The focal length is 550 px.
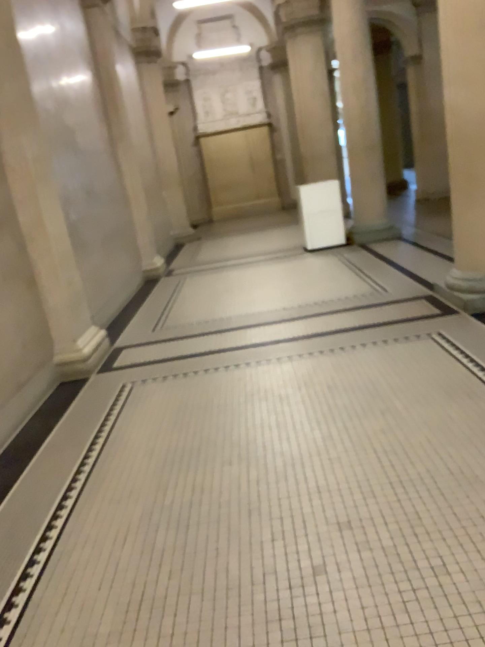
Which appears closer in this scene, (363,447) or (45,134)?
(363,447)

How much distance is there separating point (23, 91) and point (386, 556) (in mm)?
4075

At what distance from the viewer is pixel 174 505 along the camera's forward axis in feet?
8.14

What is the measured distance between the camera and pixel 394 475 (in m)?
2.41

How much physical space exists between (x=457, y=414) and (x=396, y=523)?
3.03ft

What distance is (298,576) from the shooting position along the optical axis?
6.32ft

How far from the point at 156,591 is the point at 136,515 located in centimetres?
51

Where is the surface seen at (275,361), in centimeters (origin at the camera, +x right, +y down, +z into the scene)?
(24, 30, 406)

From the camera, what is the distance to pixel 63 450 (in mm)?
3227

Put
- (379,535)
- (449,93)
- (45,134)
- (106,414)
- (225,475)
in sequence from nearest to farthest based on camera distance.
(379,535) → (225,475) → (106,414) → (449,93) → (45,134)

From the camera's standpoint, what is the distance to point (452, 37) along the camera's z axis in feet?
13.4

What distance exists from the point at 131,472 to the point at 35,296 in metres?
2.00

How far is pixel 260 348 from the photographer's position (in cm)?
438

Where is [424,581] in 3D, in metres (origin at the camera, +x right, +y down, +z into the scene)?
(0.60, 0.86, 1.81)

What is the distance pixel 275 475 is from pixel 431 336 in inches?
76.9

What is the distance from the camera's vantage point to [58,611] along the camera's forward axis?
6.45ft

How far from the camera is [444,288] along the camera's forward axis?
4883mm

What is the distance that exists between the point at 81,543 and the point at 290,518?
35.4 inches

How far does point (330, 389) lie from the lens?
11.2 ft

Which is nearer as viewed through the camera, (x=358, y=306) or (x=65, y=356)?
(x=65, y=356)

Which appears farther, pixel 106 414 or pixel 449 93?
pixel 449 93

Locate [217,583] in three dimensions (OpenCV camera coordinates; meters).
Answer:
(-0.09, 0.94, 1.96)

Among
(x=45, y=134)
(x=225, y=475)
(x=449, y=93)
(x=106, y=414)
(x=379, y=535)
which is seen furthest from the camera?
(x=45, y=134)
